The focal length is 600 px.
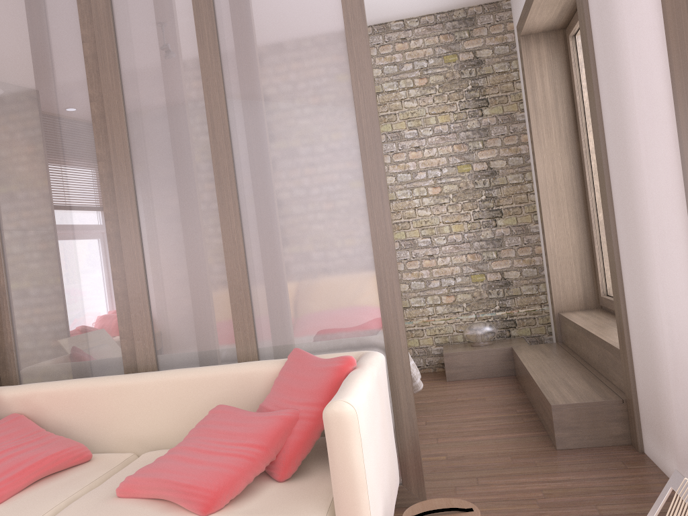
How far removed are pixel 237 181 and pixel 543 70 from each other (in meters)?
3.17

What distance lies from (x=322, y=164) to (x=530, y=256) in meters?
3.16

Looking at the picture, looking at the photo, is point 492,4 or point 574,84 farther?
point 492,4

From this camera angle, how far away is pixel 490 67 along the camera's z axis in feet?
17.5

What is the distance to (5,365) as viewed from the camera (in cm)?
311

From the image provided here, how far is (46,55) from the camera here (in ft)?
9.97

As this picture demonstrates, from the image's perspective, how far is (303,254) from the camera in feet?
9.03

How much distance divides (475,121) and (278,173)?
311 cm

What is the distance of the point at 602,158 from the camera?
297 centimetres

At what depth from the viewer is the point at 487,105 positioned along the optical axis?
17.5ft

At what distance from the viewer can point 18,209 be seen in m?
3.09

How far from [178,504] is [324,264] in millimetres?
1223

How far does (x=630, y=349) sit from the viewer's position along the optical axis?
297 centimetres

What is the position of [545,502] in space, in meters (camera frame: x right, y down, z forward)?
(0.87, 1.05, 2.57)

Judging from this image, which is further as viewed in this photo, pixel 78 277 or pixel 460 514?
pixel 78 277

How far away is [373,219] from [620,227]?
1232mm

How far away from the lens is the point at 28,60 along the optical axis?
10.0 feet

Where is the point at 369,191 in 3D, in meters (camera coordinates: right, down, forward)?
(0.12, -0.30, 2.68)

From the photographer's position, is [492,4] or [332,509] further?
[492,4]

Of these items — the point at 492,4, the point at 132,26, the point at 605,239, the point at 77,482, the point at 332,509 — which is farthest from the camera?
the point at 492,4

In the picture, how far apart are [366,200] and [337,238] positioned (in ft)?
0.71

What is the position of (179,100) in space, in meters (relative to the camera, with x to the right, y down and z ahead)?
(-0.80, -0.76, 2.88)

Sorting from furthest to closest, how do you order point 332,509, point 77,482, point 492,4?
point 492,4, point 77,482, point 332,509
